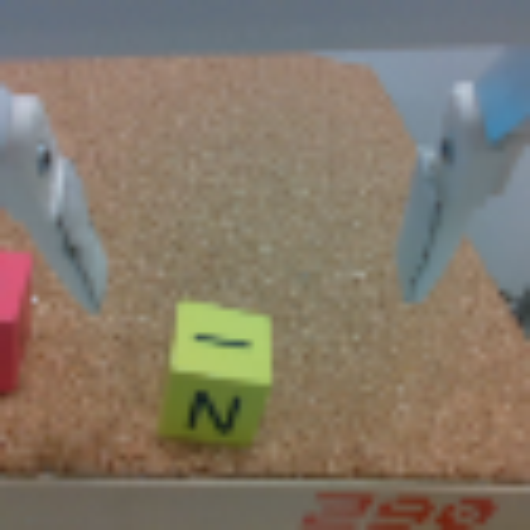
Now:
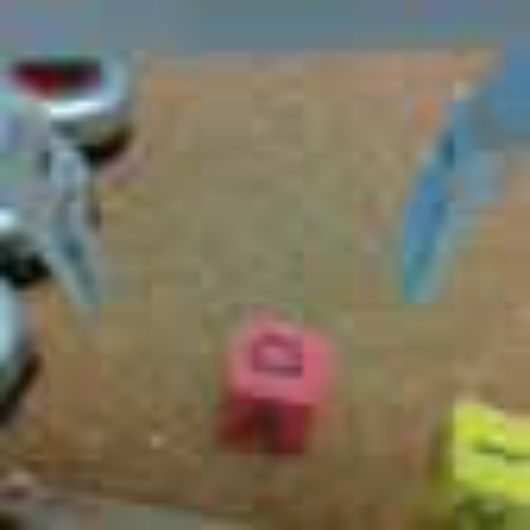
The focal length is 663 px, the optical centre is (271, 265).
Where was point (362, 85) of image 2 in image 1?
[99, 73]
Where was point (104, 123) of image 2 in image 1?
out of view
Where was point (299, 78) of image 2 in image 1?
[29, 66]
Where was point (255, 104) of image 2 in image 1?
out of view
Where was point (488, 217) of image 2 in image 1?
[230, 175]
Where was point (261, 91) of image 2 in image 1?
out of view
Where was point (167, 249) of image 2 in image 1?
out of view
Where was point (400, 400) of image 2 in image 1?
[139, 333]
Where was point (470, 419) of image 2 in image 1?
[195, 317]
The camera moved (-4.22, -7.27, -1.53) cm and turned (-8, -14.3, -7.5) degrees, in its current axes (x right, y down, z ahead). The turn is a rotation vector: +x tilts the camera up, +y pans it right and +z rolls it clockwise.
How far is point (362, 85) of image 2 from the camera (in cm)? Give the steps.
Same point in image 1: (99, 73)
Lens distortion: small
With the camera's turn undone = (99, 73) rotated by (8, 14.3, 7.5) degrees = (297, -36)
Shift in y = -36 - 85 = -121 px
Pixels from centre = -36 - 265 = -301 px
Depth = (focal length * move down - pixels from centre * move ahead) / shift = (663 * (-7.27) - (-301) * (-1.53)) / (-121) = (-4820.01 - 460.53) / (-121) = -5280.54 / (-121) = 43.6 cm
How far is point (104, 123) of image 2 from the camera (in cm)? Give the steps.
Same point in image 1: out of view, so can't triangulate
Depth by eye ≈ 33.1 cm
